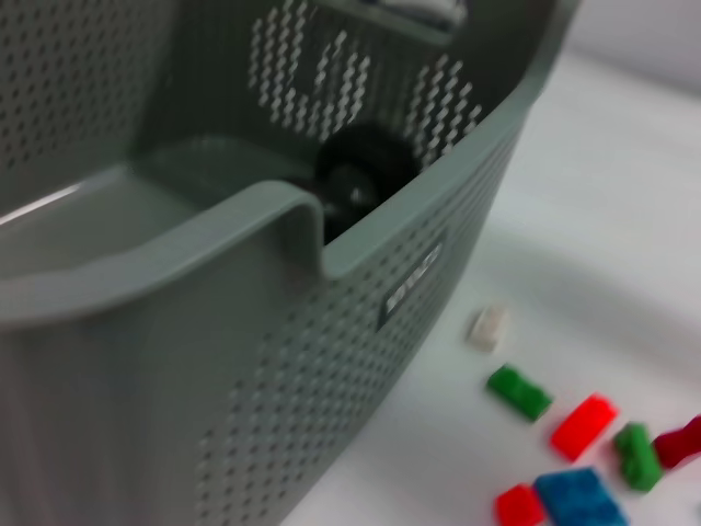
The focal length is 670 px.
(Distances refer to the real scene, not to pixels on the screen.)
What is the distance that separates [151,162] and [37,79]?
0.347ft

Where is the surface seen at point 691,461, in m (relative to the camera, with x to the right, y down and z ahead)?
(0.179, 0.100, 0.346)

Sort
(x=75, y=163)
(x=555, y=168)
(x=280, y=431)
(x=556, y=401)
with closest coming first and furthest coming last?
(x=280, y=431)
(x=556, y=401)
(x=75, y=163)
(x=555, y=168)

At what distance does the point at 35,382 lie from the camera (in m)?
0.129

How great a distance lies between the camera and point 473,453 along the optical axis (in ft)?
1.078

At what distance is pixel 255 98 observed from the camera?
47.8 centimetres

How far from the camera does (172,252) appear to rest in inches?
4.60

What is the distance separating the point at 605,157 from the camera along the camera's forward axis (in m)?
0.599

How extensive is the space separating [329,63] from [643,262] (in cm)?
26.2

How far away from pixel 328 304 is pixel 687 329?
0.324m

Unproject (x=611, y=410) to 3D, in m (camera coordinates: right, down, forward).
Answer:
(0.136, 0.072, 0.341)

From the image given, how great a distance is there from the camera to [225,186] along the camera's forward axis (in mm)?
459

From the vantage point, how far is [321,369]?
220 mm

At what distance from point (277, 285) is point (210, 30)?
1.115 ft

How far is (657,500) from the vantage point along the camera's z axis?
1.066 feet

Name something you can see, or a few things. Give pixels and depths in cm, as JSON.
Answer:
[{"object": "bin wall", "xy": [164, 328], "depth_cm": 13.4}]

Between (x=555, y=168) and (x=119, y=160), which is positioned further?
(x=555, y=168)

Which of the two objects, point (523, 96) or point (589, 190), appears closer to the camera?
point (523, 96)
